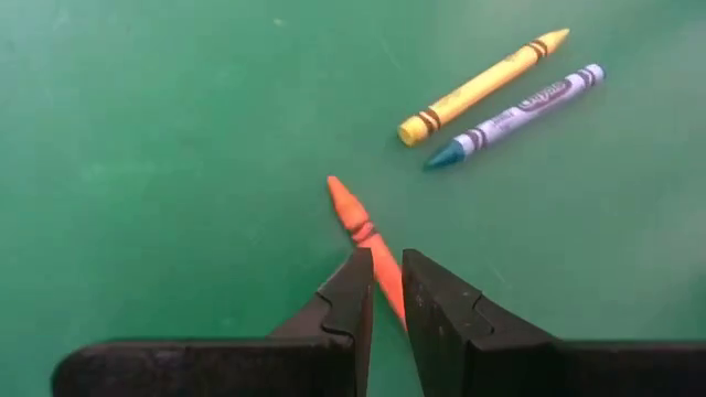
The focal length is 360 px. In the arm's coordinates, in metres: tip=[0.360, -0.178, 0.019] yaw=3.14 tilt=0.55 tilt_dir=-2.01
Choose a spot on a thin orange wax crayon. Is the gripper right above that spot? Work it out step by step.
Thin orange wax crayon: pixel (364, 229)
Spot straight below the gripper: (372, 263)
Gap right in the image ≈ -0.004 m
Gap up in the image ≈ 0.012 m
Image right, in the arm's axes = (cos(yaw), sin(yaw)) = (cos(3.14), sin(3.14)) = (-1.000, 0.002)
Image up, in the arm's axes = (-sin(yaw), cos(yaw)) = (-0.002, -1.000)
Move = gap right × image right + gap up × image up = -0.004 × (-1.000, 0.002) + 0.012 × (-0.002, -1.000) = (0.004, -0.012) m
Goal = tip + move = (0.360, -0.178) + (0.004, -0.012) = (0.364, -0.190) m
Length of the move = √(0.004² + (-0.012)²) = 0.013 m
Lined up (within 0.02 m)? 0.013 < 0.02, so yes
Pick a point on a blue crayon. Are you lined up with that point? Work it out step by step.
Blue crayon: pixel (519, 116)
Spot straight below the gripper: (372, 263)
Gap right in the image ≈ 0.057 m
Gap up in the image ≈ 0.056 m
Image right, in the arm's axes = (cos(yaw), sin(yaw)) = (cos(3.14), sin(3.14)) = (-1.000, 0.002)
Image up, in the arm's axes = (-sin(yaw), cos(yaw)) = (-0.002, -1.000)
Move = gap right × image right + gap up × image up = 0.057 × (-1.000, 0.002) + 0.056 × (-0.002, -1.000) = (-0.057, -0.056) m
Goal = tip + move = (0.360, -0.178) + (-0.057, -0.056) = (0.303, -0.234) m
Length of the move = √((-0.057)² + (-0.056)²) = 0.080 m
Lined up (within 0.02 m)? 0.080 ≥ 0.02, so no
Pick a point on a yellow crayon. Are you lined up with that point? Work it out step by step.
Yellow crayon: pixel (484, 85)
Spot straight below the gripper: (372, 263)
Gap right in the image ≈ 0.043 m
Gap up in the image ≈ 0.067 m
Image right, in the arm's axes = (cos(yaw), sin(yaw)) = (cos(3.14), sin(3.14)) = (-1.000, 0.002)
Image up, in the arm's axes = (-sin(yaw), cos(yaw)) = (-0.002, -1.000)
Move = gap right × image right + gap up × image up = 0.043 × (-1.000, 0.002) + 0.067 × (-0.002, -1.000) = (-0.043, -0.067) m
Goal = tip + move = (0.360, -0.178) + (-0.043, -0.067) = (0.317, -0.245) m
Length of the move = √((-0.043)² + (-0.067)²) = 0.080 m
Lined up (within 0.02 m)? 0.080 ≥ 0.02, so no
